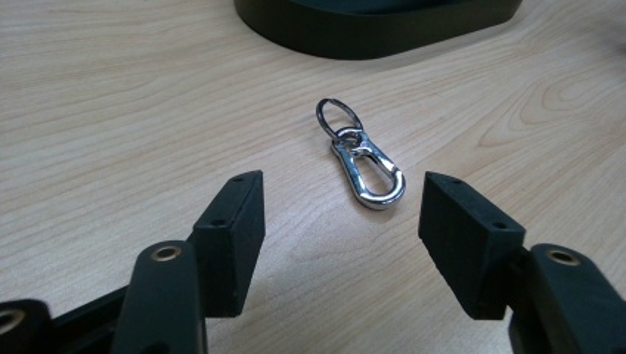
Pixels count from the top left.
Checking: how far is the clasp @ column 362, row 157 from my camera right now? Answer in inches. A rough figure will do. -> 6 inches.
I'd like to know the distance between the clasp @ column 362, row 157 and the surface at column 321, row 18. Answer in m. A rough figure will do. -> 0.10 metres.
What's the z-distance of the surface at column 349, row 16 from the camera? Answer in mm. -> 196 millimetres.
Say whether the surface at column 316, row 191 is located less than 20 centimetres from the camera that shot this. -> Yes.
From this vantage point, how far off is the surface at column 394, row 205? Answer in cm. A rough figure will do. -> 15 centimetres.
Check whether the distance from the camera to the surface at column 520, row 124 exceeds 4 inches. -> Yes.
